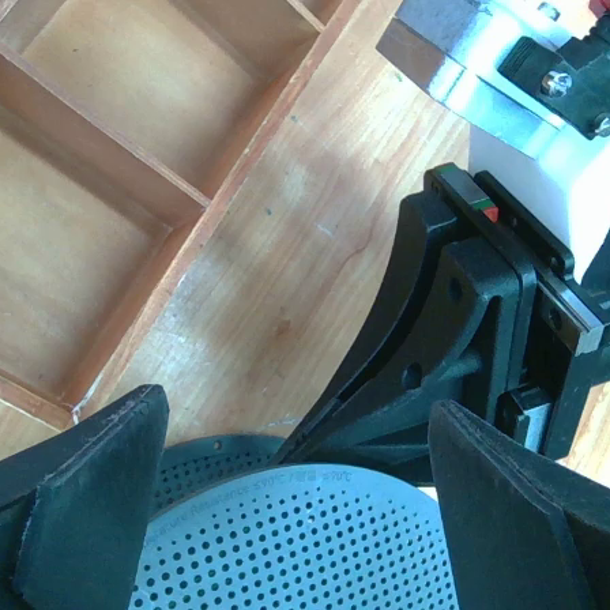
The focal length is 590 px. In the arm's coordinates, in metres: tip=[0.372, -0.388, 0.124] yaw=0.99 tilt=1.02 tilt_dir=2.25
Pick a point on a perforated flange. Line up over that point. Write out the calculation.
Perforated flange: pixel (294, 558)
Spot straight below the gripper: (187, 391)
Error right in the picture: about 0.022 m
Error up in the picture: about -0.053 m
Picture right, in the arm's axes = (cos(yaw), sin(yaw)) = (cos(0.99), sin(0.99)) = (0.549, 0.836)
Picture up, in the arm's axes = (-sin(yaw), cos(yaw)) = (-0.836, 0.549)
Move = error right * picture right + error up * picture up = 0.022 * (0.549, 0.836) + (-0.053) * (-0.836, 0.549) = (0.056, -0.011) m
Goal = tip + move = (0.372, -0.388) + (0.056, -0.011) = (0.428, -0.399) m
Distance to move = sqrt(0.056^2 + (-0.011)^2) = 0.057 m
Already lined up (within 0.02 m)? 0.057 >= 0.02, so no
